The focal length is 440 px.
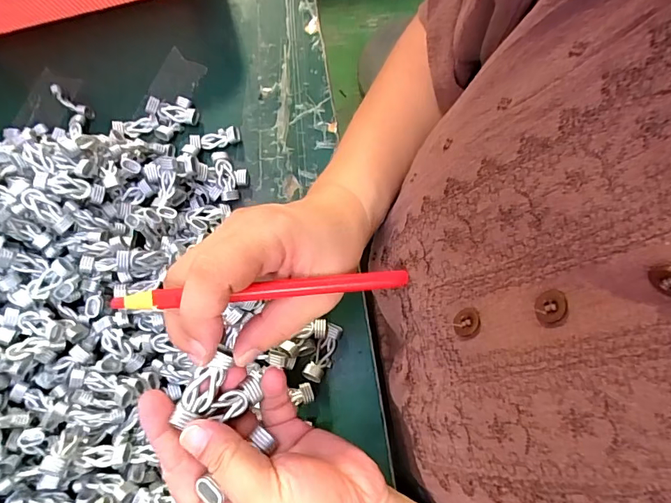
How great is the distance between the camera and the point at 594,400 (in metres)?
0.152

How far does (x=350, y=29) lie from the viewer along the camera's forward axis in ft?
4.234

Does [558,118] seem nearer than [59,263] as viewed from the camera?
Yes

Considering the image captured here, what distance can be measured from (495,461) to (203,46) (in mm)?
430

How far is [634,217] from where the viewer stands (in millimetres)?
151

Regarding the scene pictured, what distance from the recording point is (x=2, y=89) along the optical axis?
44.4 centimetres

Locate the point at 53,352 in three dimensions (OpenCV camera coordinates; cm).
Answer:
(-20.9, 7.5, 32.8)

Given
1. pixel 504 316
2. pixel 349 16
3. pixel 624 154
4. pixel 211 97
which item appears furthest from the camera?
pixel 349 16

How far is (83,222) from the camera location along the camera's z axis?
34.3 cm

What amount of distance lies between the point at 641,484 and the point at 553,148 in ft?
0.403

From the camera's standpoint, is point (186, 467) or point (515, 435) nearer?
point (515, 435)

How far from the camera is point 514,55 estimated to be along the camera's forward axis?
0.196m

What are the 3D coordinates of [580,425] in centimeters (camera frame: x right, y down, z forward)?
(8.6, 6.1, 15.3)

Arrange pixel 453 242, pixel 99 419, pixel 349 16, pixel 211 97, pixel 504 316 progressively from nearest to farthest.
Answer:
pixel 504 316, pixel 453 242, pixel 99 419, pixel 211 97, pixel 349 16

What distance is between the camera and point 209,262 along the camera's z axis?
7.27 inches

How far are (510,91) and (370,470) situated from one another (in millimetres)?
194

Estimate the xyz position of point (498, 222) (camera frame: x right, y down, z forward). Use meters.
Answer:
(0.072, -0.013, 0.193)

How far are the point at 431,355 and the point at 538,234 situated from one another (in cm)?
7.7

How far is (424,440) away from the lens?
219 millimetres

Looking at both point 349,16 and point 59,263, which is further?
point 349,16

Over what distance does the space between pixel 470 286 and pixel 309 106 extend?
0.267m

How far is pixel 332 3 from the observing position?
132.6cm
